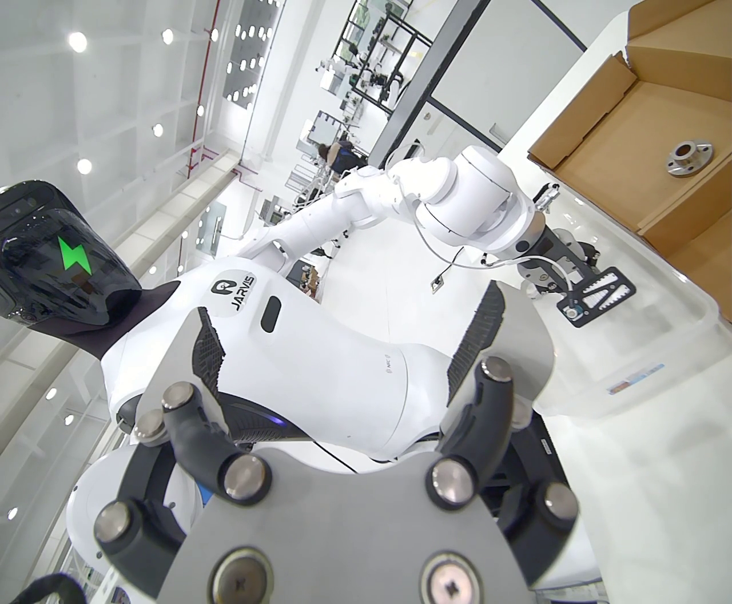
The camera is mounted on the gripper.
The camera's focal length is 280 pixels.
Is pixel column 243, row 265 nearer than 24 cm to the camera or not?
No.
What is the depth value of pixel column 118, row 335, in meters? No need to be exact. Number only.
0.39
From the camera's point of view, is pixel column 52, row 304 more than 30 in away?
No.
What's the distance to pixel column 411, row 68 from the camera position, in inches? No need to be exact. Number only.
117
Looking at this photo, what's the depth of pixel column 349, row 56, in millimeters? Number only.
3802
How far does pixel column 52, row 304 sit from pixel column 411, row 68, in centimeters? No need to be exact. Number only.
381
